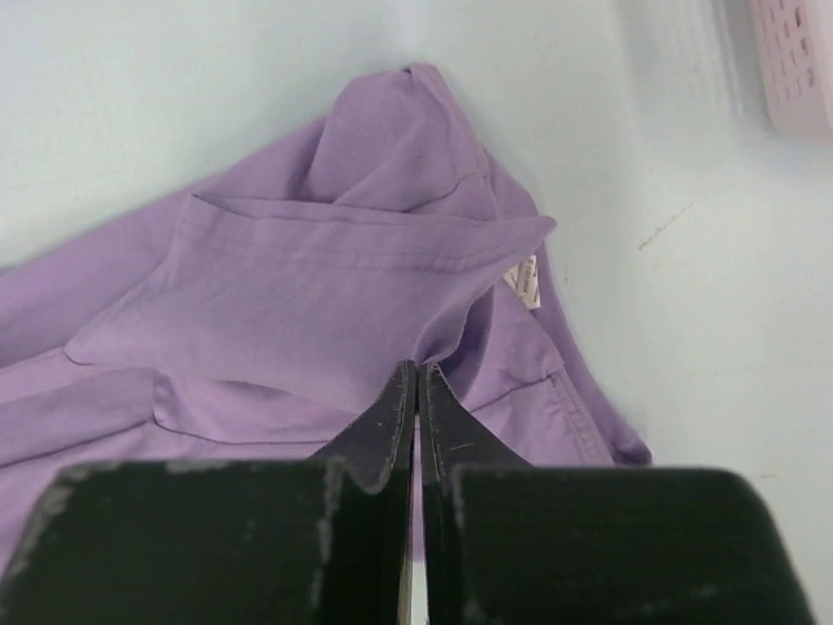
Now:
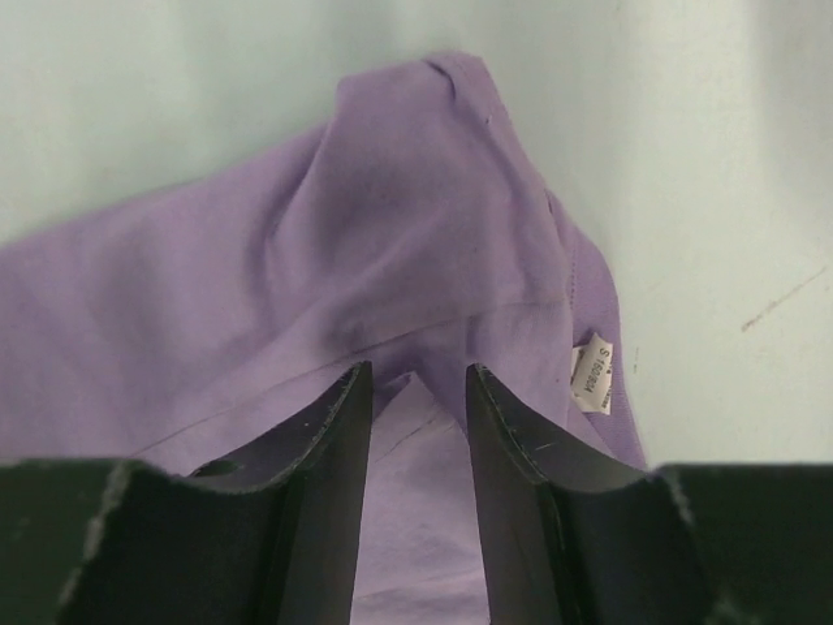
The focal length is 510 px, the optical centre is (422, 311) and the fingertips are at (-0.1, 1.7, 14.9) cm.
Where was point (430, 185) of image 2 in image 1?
[401, 139]
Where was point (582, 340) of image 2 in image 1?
[514, 251]
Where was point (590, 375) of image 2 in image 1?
[525, 280]
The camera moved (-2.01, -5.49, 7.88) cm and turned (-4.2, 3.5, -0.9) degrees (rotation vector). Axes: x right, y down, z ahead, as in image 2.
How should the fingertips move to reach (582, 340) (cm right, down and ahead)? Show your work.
Same point in image 1: (514, 251)
Lens distortion: small
Corrected for the turn = (514, 251) rotated by (4.2, -3.5, 0.9) degrees = (484, 215)
Shift in y = 215 - 340 = -125 px
Pixels from centre = 215 - 311 = -96 px
Depth = (focal length * move down - pixels from centre * move ahead) / shift = (510 * (-5.49) - (-96) * 7.88) / (-125) = (-2799.9 - (-756.48)) / (-125) = -2043.42 / (-125) = 16.3 cm
Right of the camera = (x - centre x) * depth / focal length = (582 - 422) * 16.3 / 510 = 5.1 cm
Down from the camera = (y - centre y) * depth / focal length = (340 - 311) * 16.3 / 510 = 0.9 cm
From the fingertips = (right, down, depth) - fingertips = (5.1, 0.9, 16.3) - (-0.1, 1.7, 14.9) = (5.2, -0.8, 1.4) cm
Between the fingers? no
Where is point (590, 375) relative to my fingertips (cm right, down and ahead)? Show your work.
Same point in image 1: (525, 280)
Lens distortion: small
Corrected for the turn = (525, 280) rotated by (4.2, -3.5, 0.9) degrees = (494, 244)
Shift in y = 244 - 375 = -131 px
Pixels from centre = 244 - 311 = -67 px
Depth = (focal length * move down - pixels from centre * move ahead) / shift = (510 * (-5.49) - (-67) * 7.88) / (-131) = (-2799.9 - (-527.96)) / (-131) = -2271.94 / (-131) = 17.3 cm
Right of the camera = (x - centre x) * depth / focal length = (590 - 422) * 17.3 / 510 = 5.7 cm
Down from the camera = (y - centre y) * depth / focal length = (375 - 311) * 17.3 / 510 = 2.2 cm
From the fingertips = (right, down, depth) - fingertips = (5.7, 2.2, 17.3) - (-0.1, 1.7, 14.9) = (5.8, 0.5, 2.4) cm
Between the fingers? no
